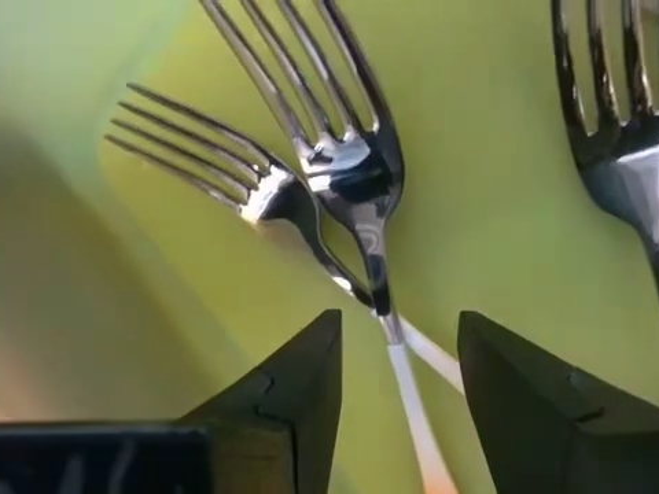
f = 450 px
which nearer the spot at pixel x=468, y=358 or the spot at pixel x=386, y=286: the spot at pixel x=468, y=358
distance between the spot at pixel x=332, y=30 and the spot at pixel x=368, y=331: 78 millimeters
the spot at pixel x=368, y=331 z distance from camera: 127 millimeters
camera range to the spot at pixel x=253, y=340: 142 millimeters
real distance the spot at pixel x=386, y=286 to the spot at pixel x=186, y=336: 71 millimeters
the spot at pixel x=309, y=368 depth: 73 millimeters
the spot at pixel x=332, y=30 camera depth: 102 millimeters
distance camera to the spot at pixel x=186, y=336: 147 millimeters
